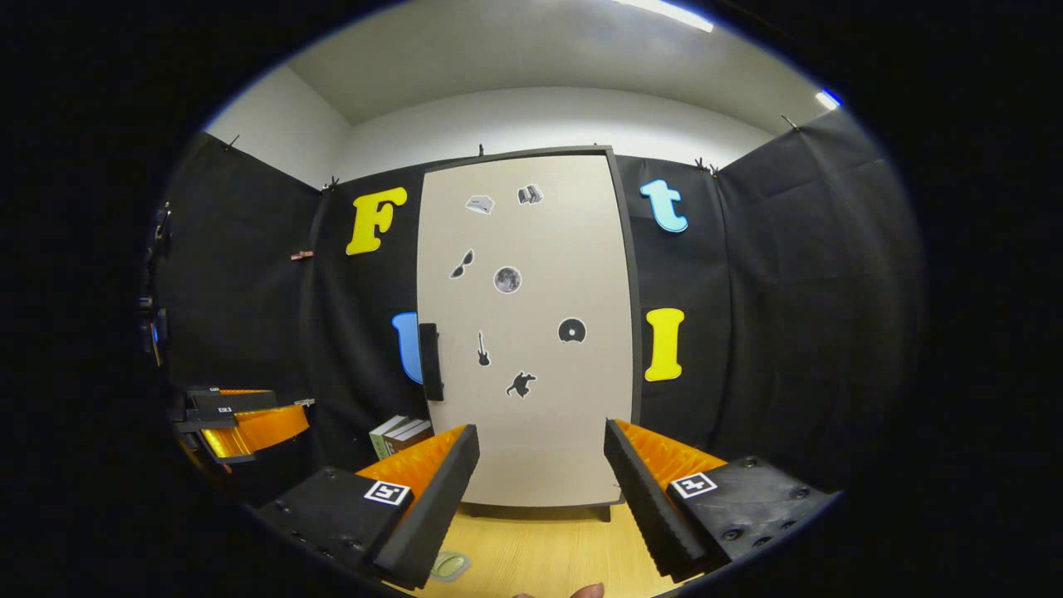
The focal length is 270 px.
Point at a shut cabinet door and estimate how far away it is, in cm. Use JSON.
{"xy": [524, 332], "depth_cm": 42.6}
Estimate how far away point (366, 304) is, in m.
0.885
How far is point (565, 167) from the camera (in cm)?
43.3
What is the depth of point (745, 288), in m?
0.734
